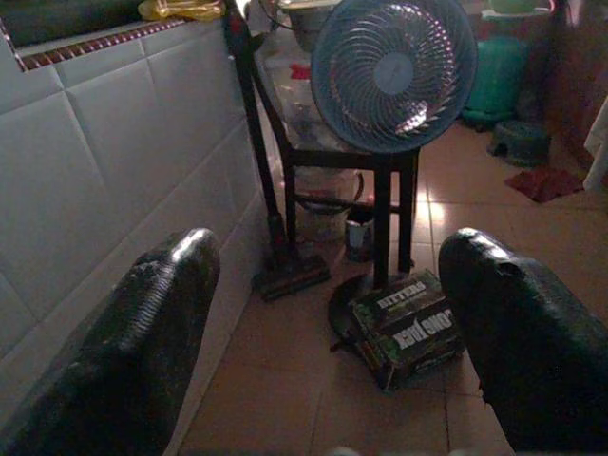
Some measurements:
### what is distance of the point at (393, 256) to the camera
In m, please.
1.115 metres, roughly.

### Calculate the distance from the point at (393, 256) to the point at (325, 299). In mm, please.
About 248 millimetres.

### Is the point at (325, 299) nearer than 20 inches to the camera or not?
no

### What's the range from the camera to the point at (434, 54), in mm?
It's roughly 542 millimetres from the lens.

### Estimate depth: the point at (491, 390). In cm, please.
Somewhere near 7.7 centimetres.

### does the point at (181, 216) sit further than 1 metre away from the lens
no

